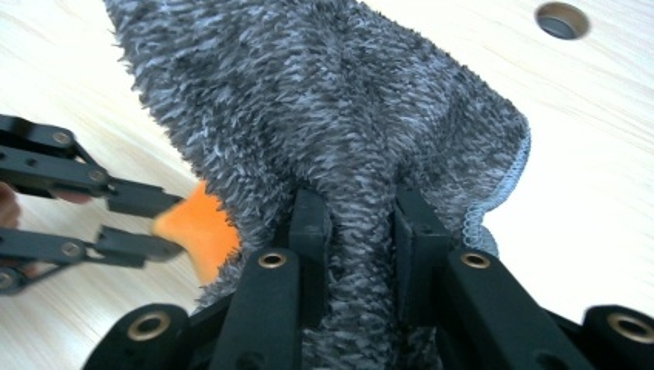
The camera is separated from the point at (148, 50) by 3.0in.
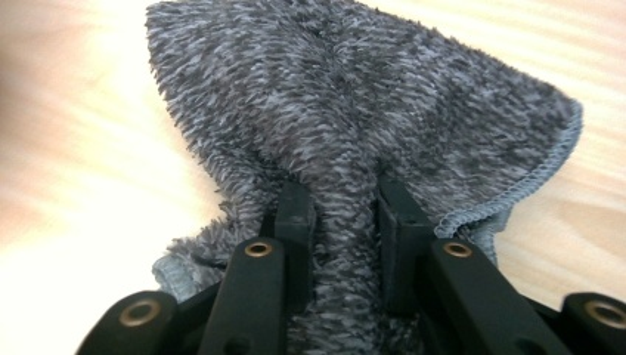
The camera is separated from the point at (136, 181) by 4.6in.
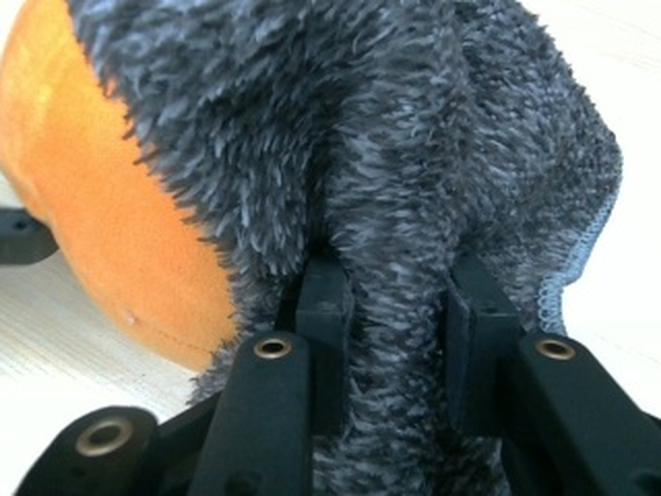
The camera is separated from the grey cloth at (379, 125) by 3.1in.
